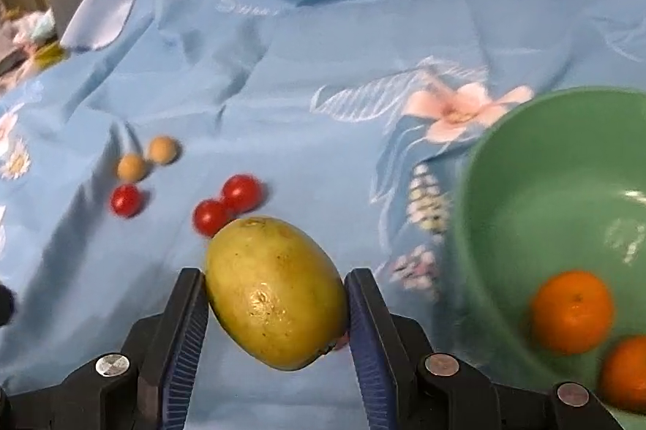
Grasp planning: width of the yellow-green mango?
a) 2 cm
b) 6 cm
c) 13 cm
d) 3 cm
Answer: d
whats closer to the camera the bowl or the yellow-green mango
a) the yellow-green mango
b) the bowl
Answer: a
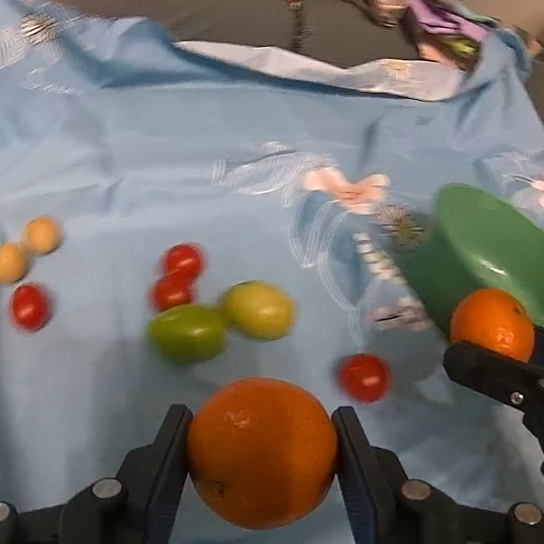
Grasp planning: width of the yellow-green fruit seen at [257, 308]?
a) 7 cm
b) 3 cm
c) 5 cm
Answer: c
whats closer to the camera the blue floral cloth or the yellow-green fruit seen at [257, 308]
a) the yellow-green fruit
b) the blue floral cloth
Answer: a
